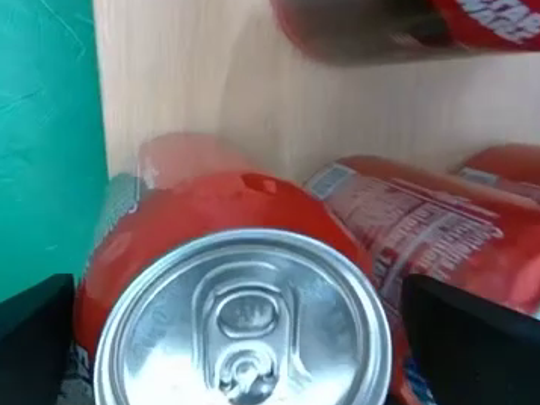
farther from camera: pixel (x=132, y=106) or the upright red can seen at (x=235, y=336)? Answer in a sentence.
For pixel (x=132, y=106) versus the upright red can seen at (x=235, y=336), the deeper object is pixel (x=132, y=106).
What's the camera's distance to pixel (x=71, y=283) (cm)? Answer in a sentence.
In this image, the depth of pixel (x=71, y=283) is roughly 9.8 cm.
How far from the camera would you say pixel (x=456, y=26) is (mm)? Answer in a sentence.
The camera sees pixel (x=456, y=26) at a depth of 102 mm.
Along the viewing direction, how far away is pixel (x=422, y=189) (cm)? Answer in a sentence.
From the viewpoint of this photo, pixel (x=422, y=189) is 14.4 cm away.
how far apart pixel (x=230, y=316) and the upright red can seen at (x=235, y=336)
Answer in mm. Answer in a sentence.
The distance from pixel (x=230, y=316) to the upright red can seen at (x=235, y=336) is 4 mm.
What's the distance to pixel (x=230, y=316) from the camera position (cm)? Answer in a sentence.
From the lens, pixel (x=230, y=316) is about 8.3 cm away.
